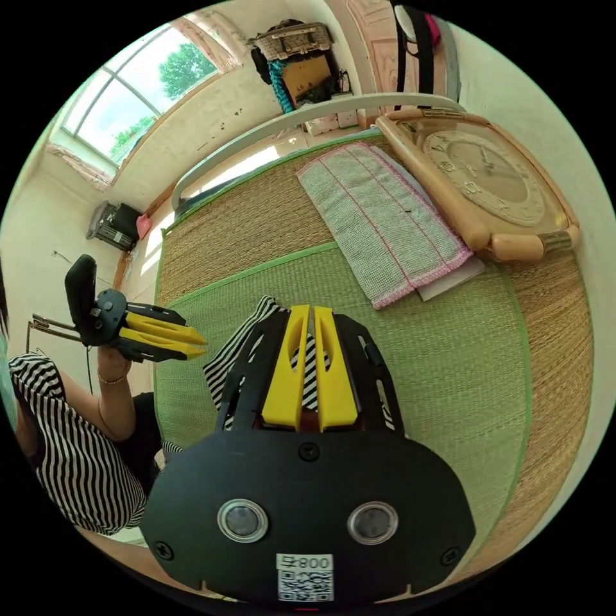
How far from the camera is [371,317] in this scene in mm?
278

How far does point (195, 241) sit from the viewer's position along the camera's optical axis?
47.1 centimetres

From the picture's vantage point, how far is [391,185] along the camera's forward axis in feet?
0.964

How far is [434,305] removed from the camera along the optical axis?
0.247m

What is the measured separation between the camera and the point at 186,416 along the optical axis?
1.159ft

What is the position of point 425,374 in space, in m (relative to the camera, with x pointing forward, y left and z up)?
(0.233, -0.175, -0.095)

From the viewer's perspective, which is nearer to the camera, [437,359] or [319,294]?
[437,359]

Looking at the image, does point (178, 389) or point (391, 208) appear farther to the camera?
point (178, 389)

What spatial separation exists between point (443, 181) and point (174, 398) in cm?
77.4

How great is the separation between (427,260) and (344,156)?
0.331 meters

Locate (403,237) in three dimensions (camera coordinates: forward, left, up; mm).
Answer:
(265, -156, 128)

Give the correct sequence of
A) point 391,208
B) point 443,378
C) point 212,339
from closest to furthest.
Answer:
1. point 443,378
2. point 391,208
3. point 212,339

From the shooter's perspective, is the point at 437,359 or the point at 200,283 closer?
the point at 437,359

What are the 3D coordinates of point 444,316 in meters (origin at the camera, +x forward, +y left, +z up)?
(0.238, -0.213, -0.007)

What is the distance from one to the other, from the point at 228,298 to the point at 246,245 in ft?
0.439

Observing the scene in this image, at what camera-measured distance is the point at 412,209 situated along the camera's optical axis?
10.62 inches

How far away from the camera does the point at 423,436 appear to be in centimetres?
21.0

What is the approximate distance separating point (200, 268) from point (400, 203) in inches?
20.10

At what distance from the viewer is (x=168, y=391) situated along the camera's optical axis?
1.275ft

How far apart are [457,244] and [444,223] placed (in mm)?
48

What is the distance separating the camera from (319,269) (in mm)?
322

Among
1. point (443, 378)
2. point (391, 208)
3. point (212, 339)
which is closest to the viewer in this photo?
point (443, 378)

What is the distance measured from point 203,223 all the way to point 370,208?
19.84 inches
